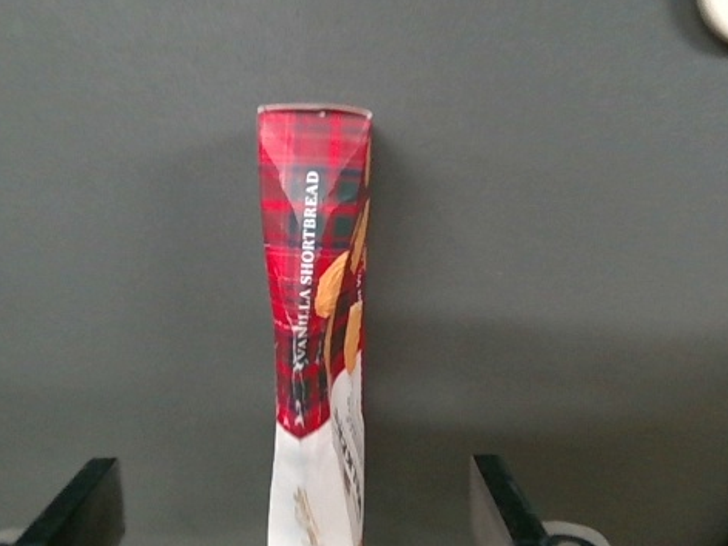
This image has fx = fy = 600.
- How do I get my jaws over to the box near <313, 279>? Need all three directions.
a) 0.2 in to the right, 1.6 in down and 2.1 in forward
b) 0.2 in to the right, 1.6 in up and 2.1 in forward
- b
